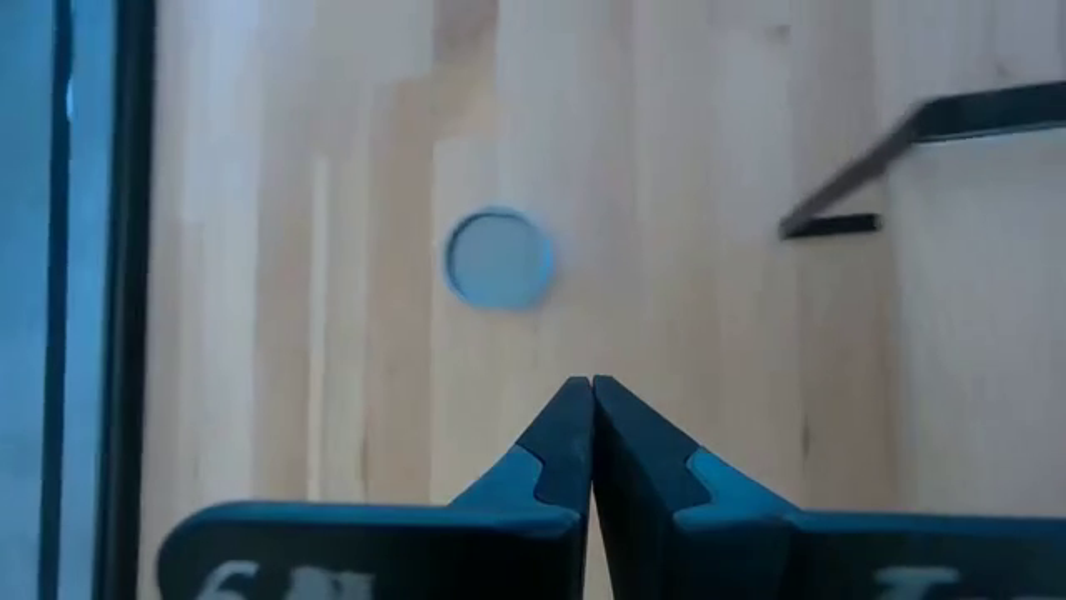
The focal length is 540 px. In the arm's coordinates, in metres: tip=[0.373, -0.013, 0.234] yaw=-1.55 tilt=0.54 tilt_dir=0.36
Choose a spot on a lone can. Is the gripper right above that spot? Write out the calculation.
Lone can: pixel (498, 260)
Going straight down, the gripper lands at: (630, 393)
Error right in the image ≈ -0.079 m
Error up in the image ≈ 0.083 m
Image right, in the arm's axes = (cos(yaw), sin(yaw)) = (cos(-1.55), sin(-1.55)) = (0.021, -1.000)
Image up, in the arm's axes = (-sin(yaw), cos(yaw)) = (1.000, 0.021)
Move = error right · image right + error up · image up = -0.079 · (0.021, -1.000) + 0.083 · (1.000, 0.021) = (0.081, 0.081) m
Target = tip + move = (0.373, -0.013) + (0.081, 0.081) = (0.454, 0.068) m
Distance to move = √(0.081² + 0.081²) = 0.115 m
Lined up (within 0.02 m)? 0.115 ≥ 0.02, so no
